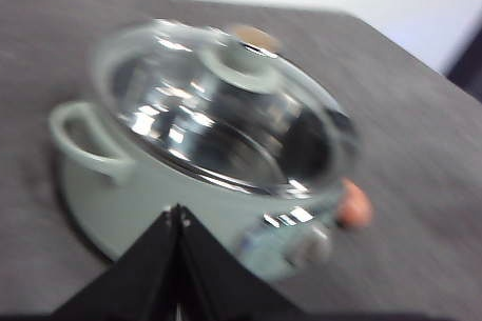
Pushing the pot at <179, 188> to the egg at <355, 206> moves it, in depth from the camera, farther
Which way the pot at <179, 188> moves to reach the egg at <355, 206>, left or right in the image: right.
